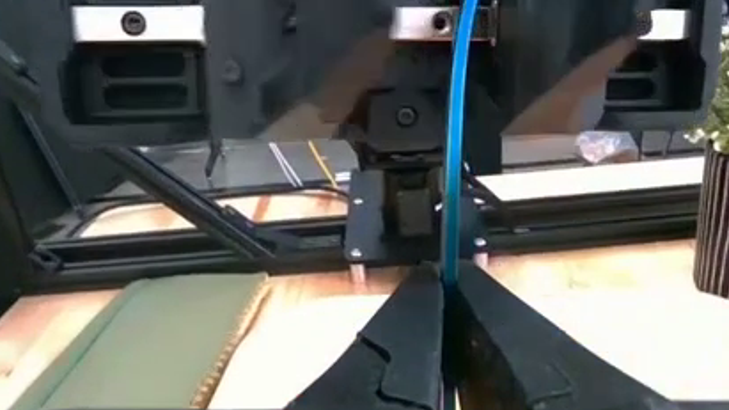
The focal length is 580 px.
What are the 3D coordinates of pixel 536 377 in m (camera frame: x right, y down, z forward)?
(0.019, 0.019, 0.064)

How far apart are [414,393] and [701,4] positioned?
11.8 centimetres

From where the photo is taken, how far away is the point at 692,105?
140 millimetres

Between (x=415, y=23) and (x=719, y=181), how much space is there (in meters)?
0.341

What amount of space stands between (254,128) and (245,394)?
0.266m

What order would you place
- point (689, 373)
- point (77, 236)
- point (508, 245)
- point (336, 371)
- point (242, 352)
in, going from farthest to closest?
point (77, 236) → point (508, 245) → point (242, 352) → point (689, 373) → point (336, 371)

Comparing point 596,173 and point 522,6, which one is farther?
point 596,173

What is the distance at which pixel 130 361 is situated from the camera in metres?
0.409

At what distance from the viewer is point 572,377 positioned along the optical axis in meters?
0.063

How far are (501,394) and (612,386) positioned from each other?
14mm

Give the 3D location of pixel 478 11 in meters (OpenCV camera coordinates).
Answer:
(0.023, -0.039, 0.113)

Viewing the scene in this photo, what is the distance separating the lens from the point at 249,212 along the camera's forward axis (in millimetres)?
626

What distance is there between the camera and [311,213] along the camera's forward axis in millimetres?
608

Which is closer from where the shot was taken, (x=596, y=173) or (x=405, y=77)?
(x=405, y=77)

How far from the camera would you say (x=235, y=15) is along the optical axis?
0.134 meters

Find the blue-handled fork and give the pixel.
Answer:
(458, 102)

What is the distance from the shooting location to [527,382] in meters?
0.063

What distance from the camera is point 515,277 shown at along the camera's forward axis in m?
0.467
